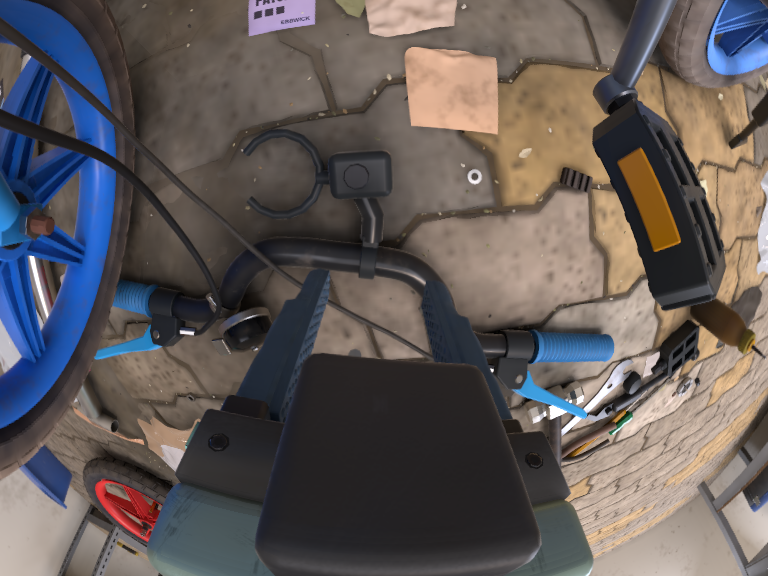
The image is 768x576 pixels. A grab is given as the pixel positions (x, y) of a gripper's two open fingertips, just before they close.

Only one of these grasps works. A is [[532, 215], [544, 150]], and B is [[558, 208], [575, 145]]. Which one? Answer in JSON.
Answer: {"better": "B", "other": "misses"}

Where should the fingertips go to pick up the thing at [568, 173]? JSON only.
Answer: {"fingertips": [[568, 200], [578, 158]]}

